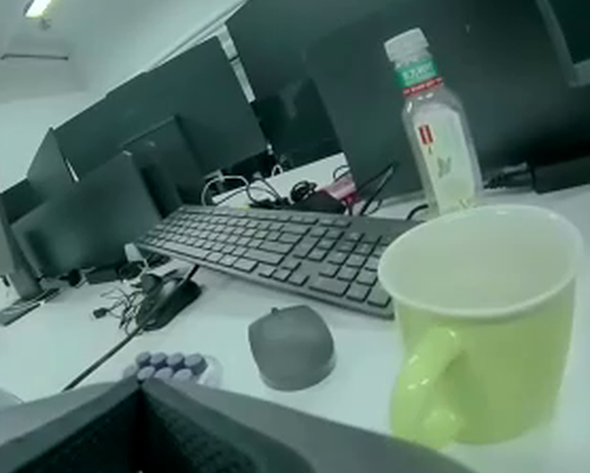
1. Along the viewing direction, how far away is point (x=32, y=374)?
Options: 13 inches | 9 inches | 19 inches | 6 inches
13 inches
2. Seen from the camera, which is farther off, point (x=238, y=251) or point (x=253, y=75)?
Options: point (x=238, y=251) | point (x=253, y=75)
point (x=253, y=75)
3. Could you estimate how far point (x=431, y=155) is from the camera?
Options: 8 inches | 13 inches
13 inches
